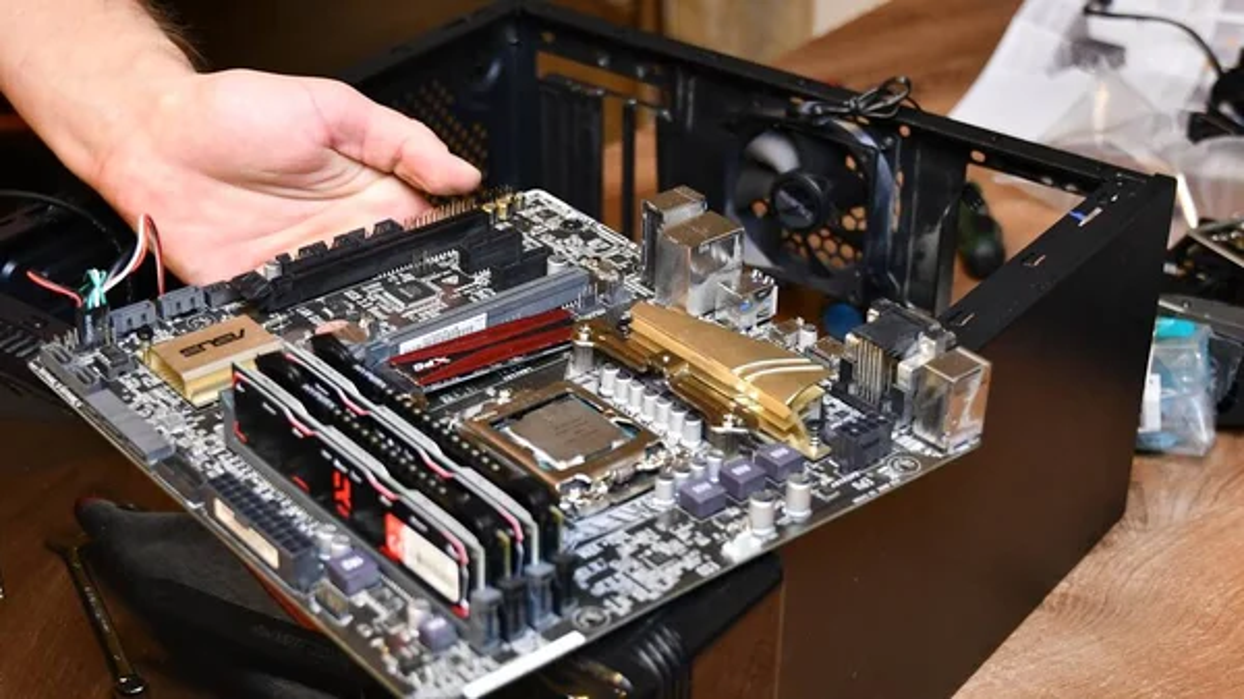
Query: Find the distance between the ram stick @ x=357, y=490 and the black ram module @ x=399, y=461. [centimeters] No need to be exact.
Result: Around 2 cm.
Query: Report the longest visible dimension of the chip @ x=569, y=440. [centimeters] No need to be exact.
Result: It measures roughly 6 cm.
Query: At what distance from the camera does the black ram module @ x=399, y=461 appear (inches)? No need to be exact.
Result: It's about 35 in away.
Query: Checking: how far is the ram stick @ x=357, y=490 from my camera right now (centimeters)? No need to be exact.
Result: Somewhere near 89 cm.
